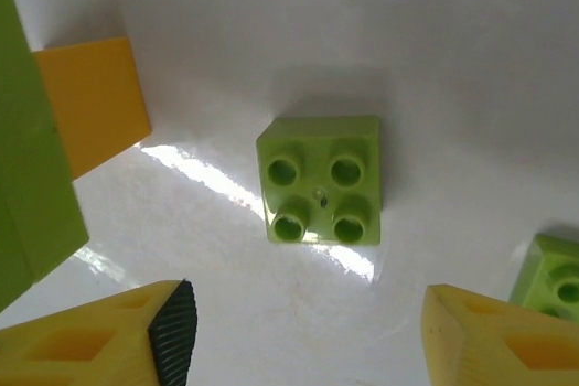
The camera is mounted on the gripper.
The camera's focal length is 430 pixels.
Q1. Which of the two gets the larger horizontal pixel coordinate, the carrot or the square green brick at (321, 180)?
A1. the square green brick

Q2. If y grows downward from the top of the photo, does the square green brick at (321, 180) have a bigger y than the carrot?
A2. yes

Q3. A sideways reach starts at the carrot and ends at the square green brick at (321, 180). Which image direction is that, left or right?
A3. right

